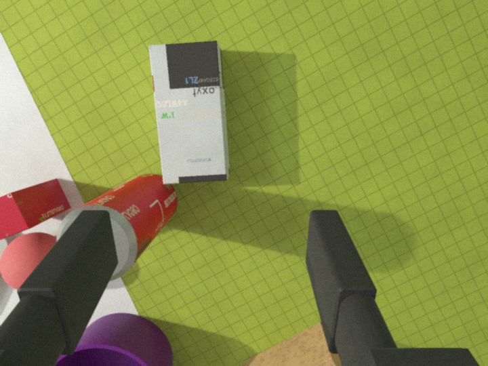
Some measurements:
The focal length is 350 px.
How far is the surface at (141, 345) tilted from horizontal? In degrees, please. 86°.
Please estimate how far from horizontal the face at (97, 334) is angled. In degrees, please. 85°.
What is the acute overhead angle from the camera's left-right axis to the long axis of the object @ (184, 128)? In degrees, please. 86°.
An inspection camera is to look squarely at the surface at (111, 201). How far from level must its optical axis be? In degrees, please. 0°.
